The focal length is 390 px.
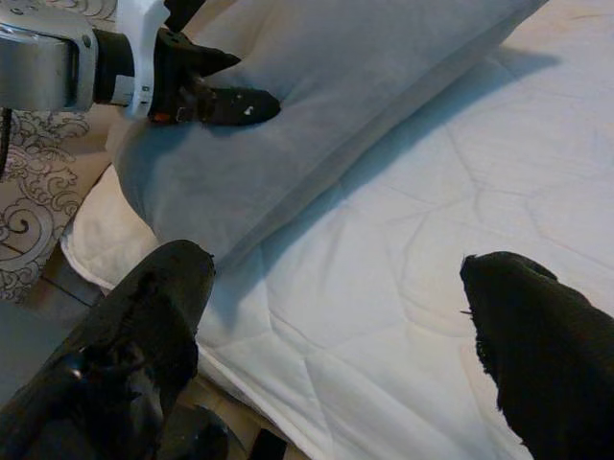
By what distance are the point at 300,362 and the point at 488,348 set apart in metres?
0.229

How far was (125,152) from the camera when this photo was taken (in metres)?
0.323

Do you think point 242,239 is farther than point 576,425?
Yes

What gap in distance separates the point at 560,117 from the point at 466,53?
0.348 feet

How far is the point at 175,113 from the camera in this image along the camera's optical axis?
0.288 metres

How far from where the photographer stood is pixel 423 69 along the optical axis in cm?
30.7

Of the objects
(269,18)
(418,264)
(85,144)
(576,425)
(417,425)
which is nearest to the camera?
(576,425)

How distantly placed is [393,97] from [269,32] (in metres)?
0.118

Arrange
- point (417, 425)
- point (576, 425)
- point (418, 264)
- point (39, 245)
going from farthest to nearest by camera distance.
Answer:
point (39, 245) > point (418, 264) > point (417, 425) > point (576, 425)

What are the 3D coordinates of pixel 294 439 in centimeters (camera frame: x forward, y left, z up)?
(30.8, 1.0, -16.6)

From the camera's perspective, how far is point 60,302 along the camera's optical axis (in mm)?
498

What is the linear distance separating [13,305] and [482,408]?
50.6 centimetres

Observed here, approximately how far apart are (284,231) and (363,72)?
148mm

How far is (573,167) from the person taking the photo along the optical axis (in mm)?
309

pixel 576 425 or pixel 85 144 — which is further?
pixel 85 144

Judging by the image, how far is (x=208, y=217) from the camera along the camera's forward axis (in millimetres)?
299

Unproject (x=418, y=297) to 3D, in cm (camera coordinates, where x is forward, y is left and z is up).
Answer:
(28.1, -8.1, -4.9)

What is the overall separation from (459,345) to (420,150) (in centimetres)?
18.4

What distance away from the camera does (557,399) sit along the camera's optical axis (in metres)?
0.067

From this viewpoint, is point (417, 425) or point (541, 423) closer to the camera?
point (541, 423)

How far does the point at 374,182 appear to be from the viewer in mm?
354

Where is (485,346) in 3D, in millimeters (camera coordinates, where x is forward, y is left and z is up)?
(91, -42, -27)

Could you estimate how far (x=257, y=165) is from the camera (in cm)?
29.7
